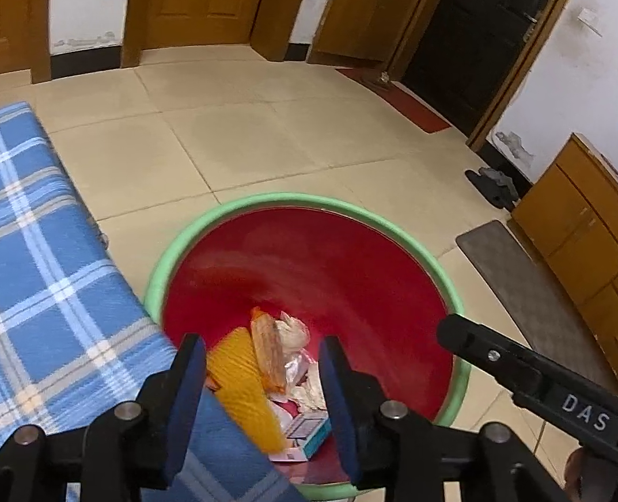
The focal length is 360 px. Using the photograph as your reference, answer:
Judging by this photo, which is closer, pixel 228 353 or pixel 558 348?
pixel 228 353

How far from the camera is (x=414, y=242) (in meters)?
0.30

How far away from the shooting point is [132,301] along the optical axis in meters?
0.18

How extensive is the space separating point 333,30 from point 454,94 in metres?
0.95

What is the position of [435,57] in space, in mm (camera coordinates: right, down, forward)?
(970, -1402, 2208)

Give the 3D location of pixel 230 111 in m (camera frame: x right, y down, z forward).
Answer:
(-0.318, -0.589, 1.380)

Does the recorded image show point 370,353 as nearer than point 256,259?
No

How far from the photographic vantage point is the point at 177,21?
155.5 centimetres

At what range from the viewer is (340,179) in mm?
1319

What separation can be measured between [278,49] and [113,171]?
1400 mm

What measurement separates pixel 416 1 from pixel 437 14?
194 mm

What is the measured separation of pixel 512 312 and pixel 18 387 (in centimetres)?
142.4

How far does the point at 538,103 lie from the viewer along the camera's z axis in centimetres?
164.8

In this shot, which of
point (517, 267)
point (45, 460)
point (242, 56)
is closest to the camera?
point (45, 460)

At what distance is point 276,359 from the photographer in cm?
41.3

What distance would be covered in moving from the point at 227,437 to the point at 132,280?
72.8cm

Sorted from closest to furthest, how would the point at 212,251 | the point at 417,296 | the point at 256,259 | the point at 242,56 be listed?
the point at 212,251
the point at 417,296
the point at 256,259
the point at 242,56

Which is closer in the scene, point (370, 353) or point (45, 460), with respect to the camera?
point (45, 460)

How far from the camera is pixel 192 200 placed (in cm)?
100.0

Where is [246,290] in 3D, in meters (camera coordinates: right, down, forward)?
(-0.070, 0.045, 0.395)

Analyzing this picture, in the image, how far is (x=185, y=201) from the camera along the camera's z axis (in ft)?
3.25

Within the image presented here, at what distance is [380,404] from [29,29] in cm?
173.7

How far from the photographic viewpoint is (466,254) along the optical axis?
130.2cm
